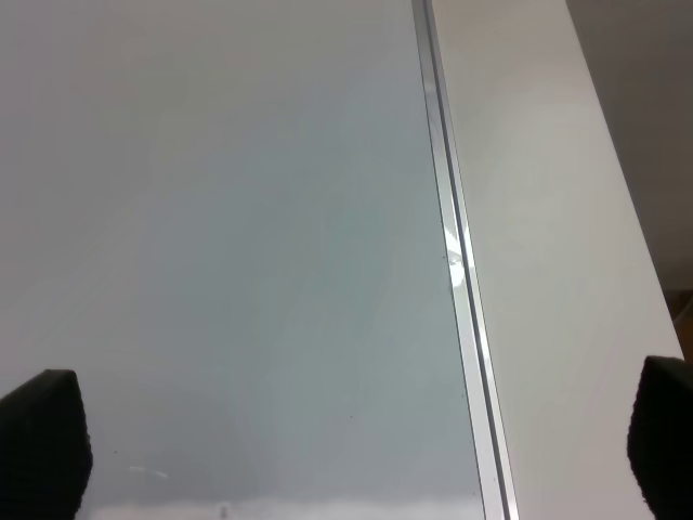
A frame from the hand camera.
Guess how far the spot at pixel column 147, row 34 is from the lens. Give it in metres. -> The camera is 0.553 m from the spot at pixel column 147, row 34.
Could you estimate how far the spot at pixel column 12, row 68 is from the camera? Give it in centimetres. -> That's 51.1 cm.
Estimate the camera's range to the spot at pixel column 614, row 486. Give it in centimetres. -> The spot at pixel column 614, row 486 sits about 35.5 cm away.
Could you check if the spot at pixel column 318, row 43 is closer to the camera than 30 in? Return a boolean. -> True
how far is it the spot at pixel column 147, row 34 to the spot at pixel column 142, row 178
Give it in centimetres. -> About 16.5 cm apart.
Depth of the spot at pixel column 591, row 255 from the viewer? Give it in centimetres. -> 45.2 cm.
